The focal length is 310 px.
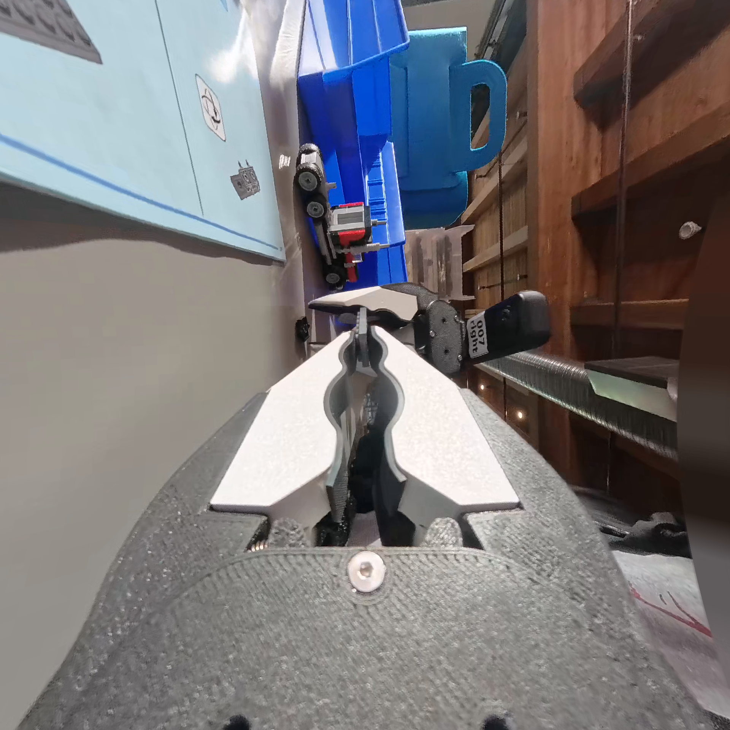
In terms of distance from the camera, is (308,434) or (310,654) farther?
(308,434)

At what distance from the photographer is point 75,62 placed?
0.062 metres

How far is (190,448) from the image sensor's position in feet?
0.302

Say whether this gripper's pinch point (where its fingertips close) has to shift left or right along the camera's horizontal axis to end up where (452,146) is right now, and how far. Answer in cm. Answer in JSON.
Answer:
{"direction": "right", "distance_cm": 17.3}

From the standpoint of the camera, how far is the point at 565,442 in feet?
13.139

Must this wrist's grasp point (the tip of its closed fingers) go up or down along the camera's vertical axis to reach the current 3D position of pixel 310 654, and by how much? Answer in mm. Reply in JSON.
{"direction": "down", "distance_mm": 56}

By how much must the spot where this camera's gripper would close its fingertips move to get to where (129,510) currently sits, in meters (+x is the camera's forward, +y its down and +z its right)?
(-0.083, 0.049, -0.054)

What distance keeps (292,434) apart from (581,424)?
14.900 feet

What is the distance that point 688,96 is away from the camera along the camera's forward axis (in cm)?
243.1

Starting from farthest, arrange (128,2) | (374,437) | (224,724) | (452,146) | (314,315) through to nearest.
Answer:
1. (452,146)
2. (374,437)
3. (314,315)
4. (128,2)
5. (224,724)

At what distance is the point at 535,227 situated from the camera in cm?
363.2

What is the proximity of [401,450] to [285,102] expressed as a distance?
280 mm

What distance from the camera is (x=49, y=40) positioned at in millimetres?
58

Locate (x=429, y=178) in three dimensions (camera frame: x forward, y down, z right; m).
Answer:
(0.622, -0.379, 0.130)

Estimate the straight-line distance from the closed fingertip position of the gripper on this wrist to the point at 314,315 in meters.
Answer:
0.138

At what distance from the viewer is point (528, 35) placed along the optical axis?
3.451 meters

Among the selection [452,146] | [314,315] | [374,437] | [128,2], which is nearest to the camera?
[128,2]

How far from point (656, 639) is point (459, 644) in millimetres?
250

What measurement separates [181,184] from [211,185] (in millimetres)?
21

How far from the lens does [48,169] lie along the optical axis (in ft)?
0.178

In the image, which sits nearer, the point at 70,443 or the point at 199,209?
the point at 70,443

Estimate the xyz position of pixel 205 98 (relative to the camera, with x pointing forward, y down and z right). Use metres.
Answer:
(0.114, -0.100, -0.059)

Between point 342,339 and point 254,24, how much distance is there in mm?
207

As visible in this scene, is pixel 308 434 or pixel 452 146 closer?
pixel 308 434

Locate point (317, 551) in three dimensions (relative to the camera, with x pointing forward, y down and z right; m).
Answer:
(0.053, 0.032, -0.008)

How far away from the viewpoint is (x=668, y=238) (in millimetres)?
2711

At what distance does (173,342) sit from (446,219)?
2.531ft
